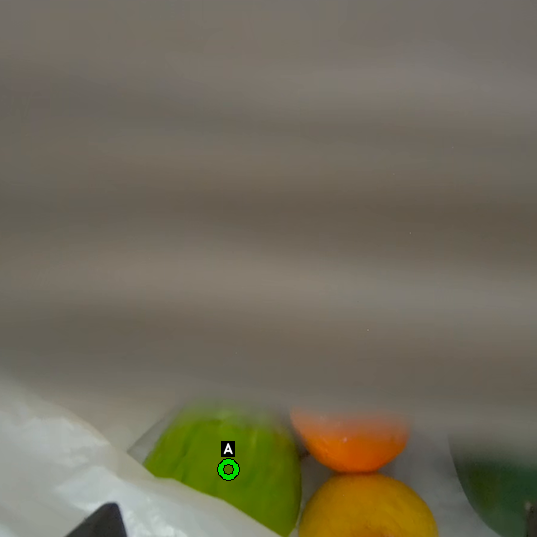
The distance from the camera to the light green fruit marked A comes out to 207 mm.
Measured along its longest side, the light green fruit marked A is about 79 mm.
